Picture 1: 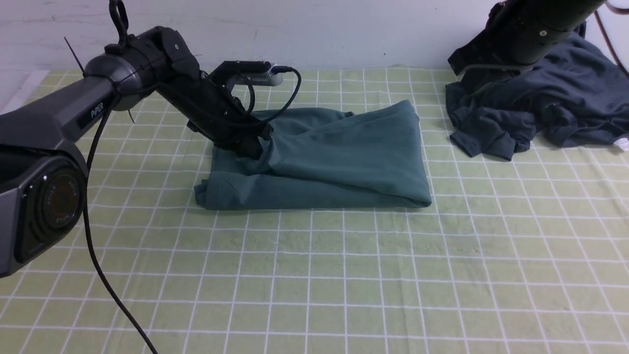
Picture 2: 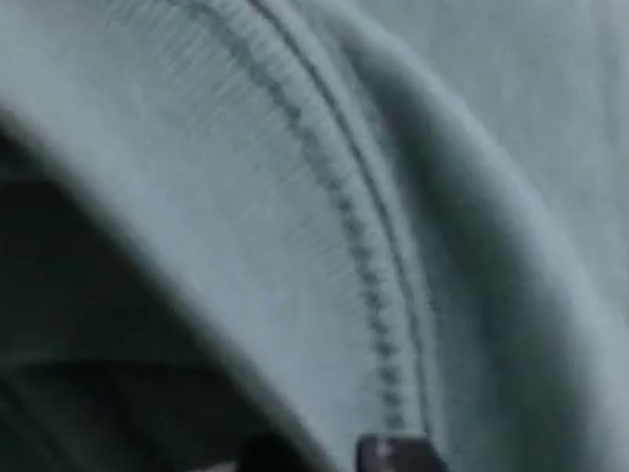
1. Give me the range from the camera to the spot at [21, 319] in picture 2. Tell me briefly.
0.136 metres or so.
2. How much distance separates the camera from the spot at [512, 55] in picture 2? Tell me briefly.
Estimated at 0.144 metres.
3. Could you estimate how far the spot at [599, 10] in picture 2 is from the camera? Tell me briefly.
About 0.148 metres from the camera.
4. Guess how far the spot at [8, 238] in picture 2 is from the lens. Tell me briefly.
0.136 metres, roughly.
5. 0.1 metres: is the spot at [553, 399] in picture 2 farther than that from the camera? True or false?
True.
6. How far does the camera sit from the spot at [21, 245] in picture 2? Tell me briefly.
About 0.136 metres.
